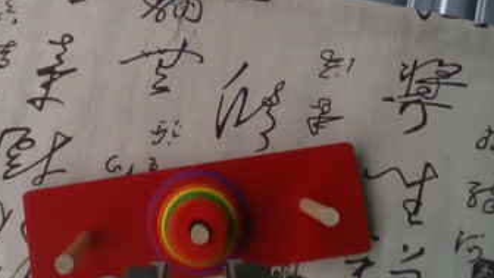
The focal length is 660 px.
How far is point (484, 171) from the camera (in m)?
0.363
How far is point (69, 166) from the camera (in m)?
0.359
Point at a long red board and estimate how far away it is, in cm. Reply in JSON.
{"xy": [100, 227], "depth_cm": 34.5}
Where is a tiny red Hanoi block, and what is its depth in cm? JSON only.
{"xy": [184, 224], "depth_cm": 30.1}
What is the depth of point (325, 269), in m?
0.357
